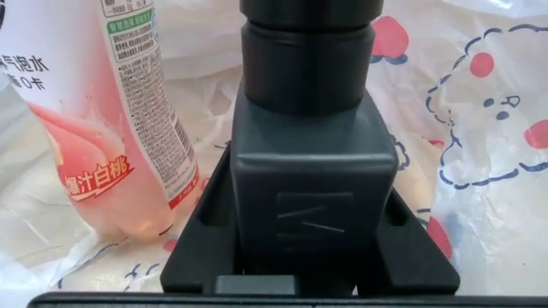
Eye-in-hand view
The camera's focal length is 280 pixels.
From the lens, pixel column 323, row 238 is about 7 centimeters away.
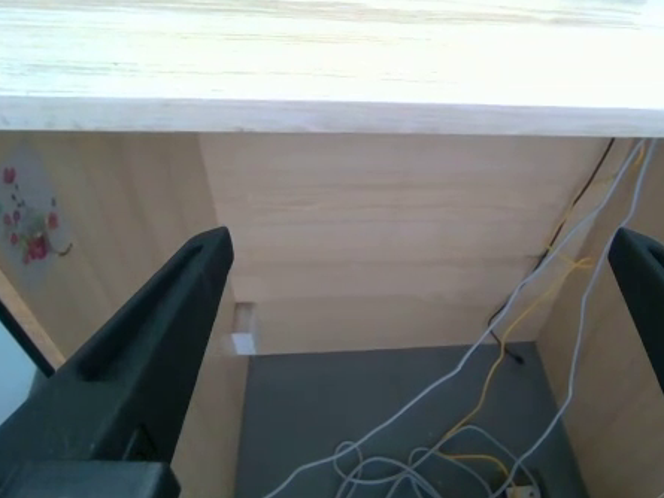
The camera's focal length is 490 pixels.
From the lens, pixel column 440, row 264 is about 103 centimeters away.
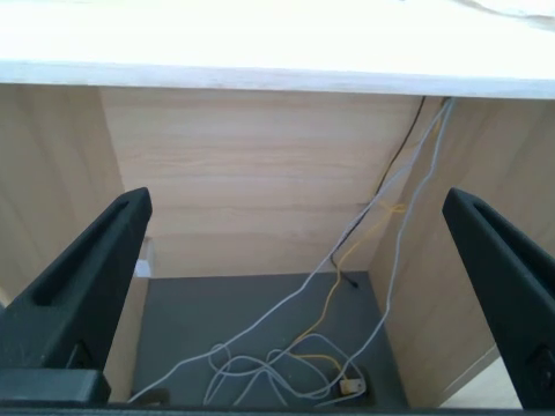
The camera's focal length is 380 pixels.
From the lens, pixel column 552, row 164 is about 61 centimeters away.
